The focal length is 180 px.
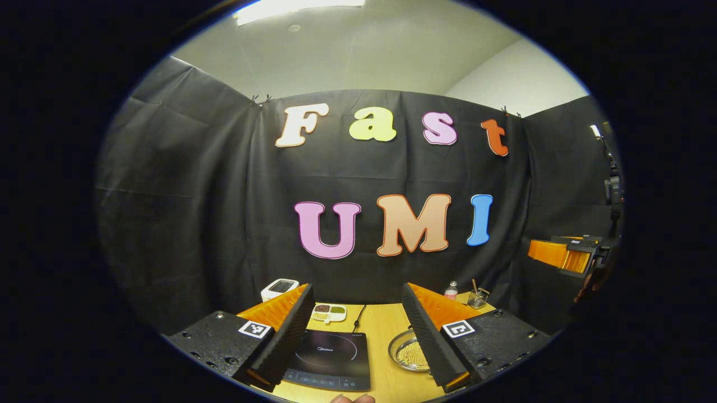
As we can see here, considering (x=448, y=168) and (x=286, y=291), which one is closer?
(x=286, y=291)

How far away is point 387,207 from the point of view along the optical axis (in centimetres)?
80.0

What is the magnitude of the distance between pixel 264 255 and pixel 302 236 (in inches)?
10.48

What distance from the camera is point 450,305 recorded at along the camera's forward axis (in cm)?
9.2

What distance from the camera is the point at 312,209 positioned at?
32.46 inches

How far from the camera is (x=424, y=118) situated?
2.665 ft

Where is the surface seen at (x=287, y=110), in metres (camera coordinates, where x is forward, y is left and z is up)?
(0.859, 0.420, 0.635)

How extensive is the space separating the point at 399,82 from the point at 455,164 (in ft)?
3.20

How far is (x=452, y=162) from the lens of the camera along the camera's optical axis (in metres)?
0.80

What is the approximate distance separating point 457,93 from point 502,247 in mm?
1363

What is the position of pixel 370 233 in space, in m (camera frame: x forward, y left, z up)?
(0.814, -0.054, -0.149)

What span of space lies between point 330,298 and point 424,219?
66.8 cm

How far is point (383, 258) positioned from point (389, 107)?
0.89 metres

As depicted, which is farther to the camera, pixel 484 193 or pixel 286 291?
pixel 484 193

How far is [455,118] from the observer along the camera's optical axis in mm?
804

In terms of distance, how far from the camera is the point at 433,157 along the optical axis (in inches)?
31.76

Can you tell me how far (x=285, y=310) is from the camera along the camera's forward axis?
0.09 metres

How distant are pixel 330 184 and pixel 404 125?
0.52 meters

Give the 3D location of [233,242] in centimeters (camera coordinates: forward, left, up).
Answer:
(73.5, 64.2, -21.8)

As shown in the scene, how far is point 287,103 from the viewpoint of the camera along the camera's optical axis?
87.0 centimetres

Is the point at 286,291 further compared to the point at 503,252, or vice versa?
the point at 503,252
